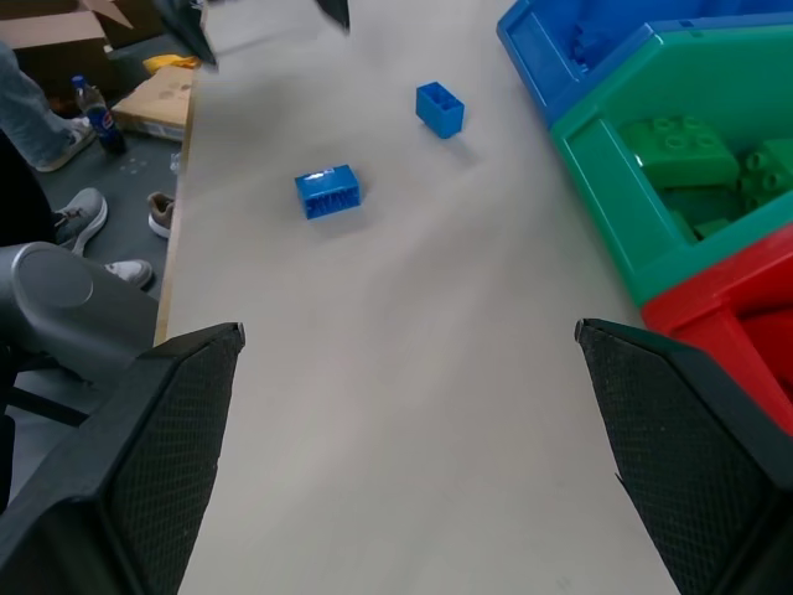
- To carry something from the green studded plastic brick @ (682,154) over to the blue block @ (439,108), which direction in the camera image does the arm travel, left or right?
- Left
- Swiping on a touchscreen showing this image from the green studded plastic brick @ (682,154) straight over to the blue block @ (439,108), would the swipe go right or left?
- Left
